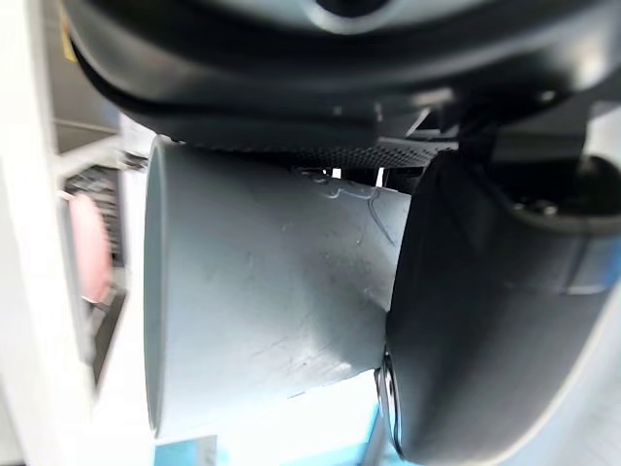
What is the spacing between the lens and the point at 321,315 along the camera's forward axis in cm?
7.1

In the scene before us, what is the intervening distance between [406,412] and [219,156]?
0.076m

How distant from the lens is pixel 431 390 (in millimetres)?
61

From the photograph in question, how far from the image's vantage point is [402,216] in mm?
88

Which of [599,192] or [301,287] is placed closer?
[599,192]

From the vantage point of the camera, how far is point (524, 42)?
0.125 feet

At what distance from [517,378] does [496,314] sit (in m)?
0.016

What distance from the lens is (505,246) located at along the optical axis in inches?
1.68

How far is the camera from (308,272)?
0.230ft

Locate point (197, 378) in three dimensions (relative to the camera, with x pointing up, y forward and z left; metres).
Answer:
(-0.027, 0.060, 0.026)

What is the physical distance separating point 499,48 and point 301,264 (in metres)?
0.052

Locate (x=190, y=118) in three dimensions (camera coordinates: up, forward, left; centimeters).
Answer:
(2.5, 5.6, 2.5)

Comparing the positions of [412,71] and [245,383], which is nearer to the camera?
[412,71]

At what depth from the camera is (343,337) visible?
0.075m

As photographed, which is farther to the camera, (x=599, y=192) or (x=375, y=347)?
(x=375, y=347)

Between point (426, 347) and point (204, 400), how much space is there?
0.161 feet

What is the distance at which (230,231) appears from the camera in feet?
0.206

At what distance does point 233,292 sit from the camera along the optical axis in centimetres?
6.1

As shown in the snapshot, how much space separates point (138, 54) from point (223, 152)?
28 millimetres

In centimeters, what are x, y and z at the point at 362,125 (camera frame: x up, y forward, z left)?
(2.3, 5.4, -0.7)

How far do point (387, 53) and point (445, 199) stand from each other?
0.080 feet
